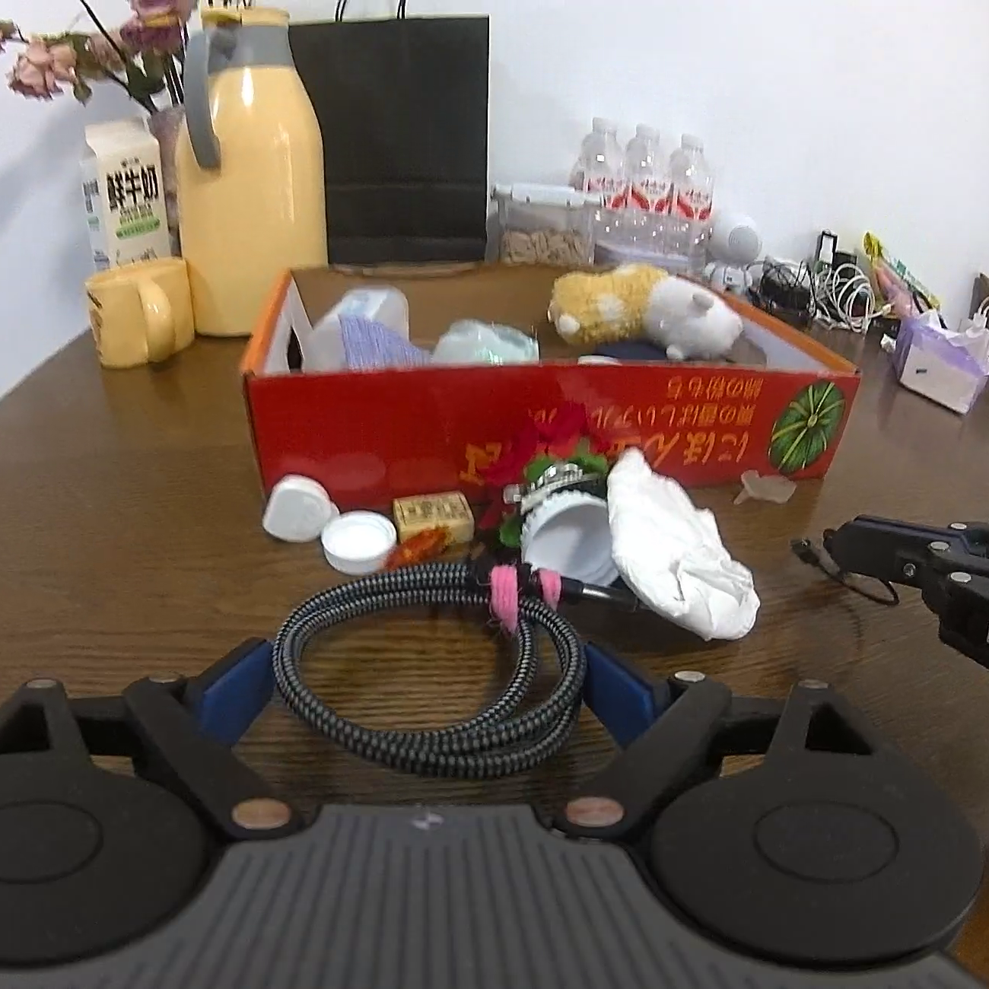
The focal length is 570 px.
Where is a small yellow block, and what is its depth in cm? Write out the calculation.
Pixel: (434, 514)
Edge pixels: (396, 526), (472, 516)
Apparent size = sqrt((472 - 396)^2 + (526 - 516)^2) = 77 px
Actual size: about 3.2 cm
Distance from the camera = focal length * actual size / apparent size = 570 * 3.2 / 77 = 23.7 cm
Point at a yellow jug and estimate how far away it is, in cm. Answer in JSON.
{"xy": [252, 206], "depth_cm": 41.2}
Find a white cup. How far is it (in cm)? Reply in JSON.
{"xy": [567, 526], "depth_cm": 19.9}
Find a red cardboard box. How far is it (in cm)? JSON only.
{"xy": [383, 425], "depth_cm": 22.5}
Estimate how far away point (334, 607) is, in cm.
16.5
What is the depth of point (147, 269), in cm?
44.3
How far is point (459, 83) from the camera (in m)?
0.466
